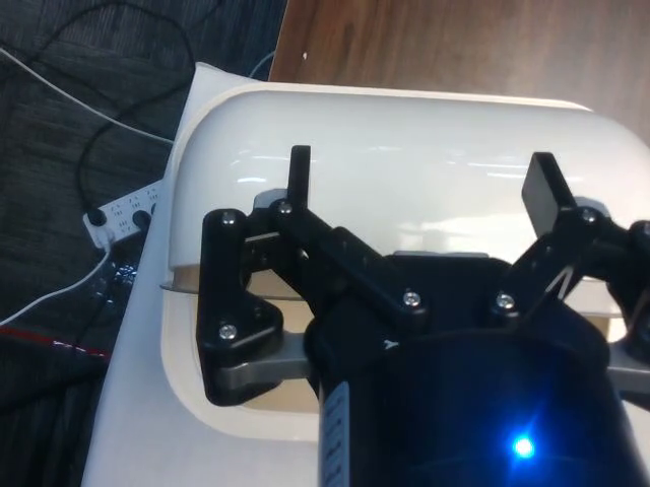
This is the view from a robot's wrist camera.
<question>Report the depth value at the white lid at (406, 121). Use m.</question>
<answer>0.38 m</answer>
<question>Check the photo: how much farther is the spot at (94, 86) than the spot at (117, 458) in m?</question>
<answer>0.84 m</answer>
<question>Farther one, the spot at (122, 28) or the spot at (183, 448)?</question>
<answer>the spot at (122, 28)</answer>
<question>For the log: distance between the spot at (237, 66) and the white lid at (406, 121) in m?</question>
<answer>1.14 m</answer>
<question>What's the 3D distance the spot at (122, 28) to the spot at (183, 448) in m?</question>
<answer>1.15 m</answer>
